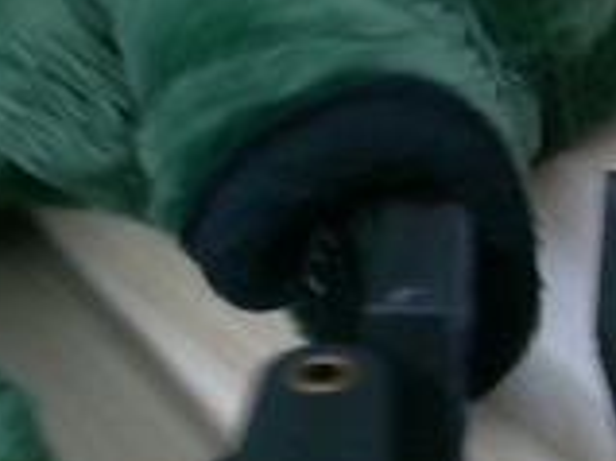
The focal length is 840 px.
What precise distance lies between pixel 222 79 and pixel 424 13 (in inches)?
1.03

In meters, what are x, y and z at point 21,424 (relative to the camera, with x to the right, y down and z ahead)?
(-0.038, 0.026, 0.124)

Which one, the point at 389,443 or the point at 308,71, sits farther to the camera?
the point at 308,71

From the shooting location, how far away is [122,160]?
121 mm

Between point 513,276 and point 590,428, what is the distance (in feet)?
0.137

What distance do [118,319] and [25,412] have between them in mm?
19

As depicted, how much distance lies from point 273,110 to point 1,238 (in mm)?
82

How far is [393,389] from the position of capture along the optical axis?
0.229 ft

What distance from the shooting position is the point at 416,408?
7.3 centimetres

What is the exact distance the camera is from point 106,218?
154 millimetres

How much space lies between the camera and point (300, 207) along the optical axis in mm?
89

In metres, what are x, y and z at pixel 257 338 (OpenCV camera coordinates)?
(-0.007, 0.017, 0.139)

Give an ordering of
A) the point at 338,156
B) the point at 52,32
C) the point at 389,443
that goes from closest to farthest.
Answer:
the point at 389,443
the point at 338,156
the point at 52,32

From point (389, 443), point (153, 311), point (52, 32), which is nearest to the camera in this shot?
point (389, 443)

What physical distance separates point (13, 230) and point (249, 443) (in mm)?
104

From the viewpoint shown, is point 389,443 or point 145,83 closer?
point 389,443

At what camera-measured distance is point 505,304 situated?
9.5 centimetres

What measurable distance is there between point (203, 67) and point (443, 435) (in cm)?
4.8

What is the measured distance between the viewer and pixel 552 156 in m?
0.136

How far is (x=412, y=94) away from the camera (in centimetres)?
8.7

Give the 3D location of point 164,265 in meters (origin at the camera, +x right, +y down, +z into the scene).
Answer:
(-0.023, 0.006, 0.148)

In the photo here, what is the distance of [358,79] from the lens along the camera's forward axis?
0.290 feet

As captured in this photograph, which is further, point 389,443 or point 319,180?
point 319,180
